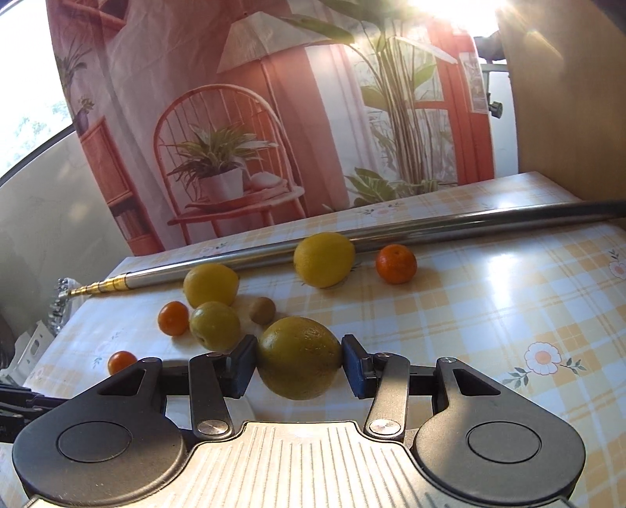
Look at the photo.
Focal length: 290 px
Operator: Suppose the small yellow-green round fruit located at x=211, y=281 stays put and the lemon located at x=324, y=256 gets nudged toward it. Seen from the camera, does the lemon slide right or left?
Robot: left
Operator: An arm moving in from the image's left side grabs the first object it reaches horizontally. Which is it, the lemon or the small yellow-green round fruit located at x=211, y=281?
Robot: the small yellow-green round fruit
